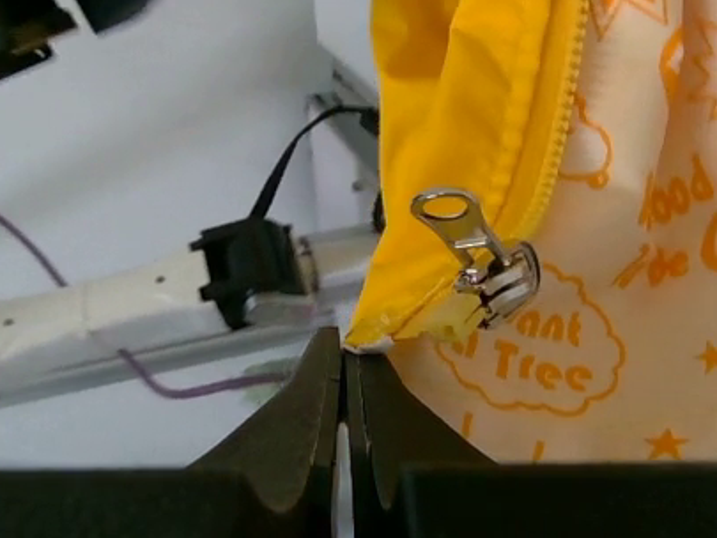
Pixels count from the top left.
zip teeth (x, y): x=570, y=84
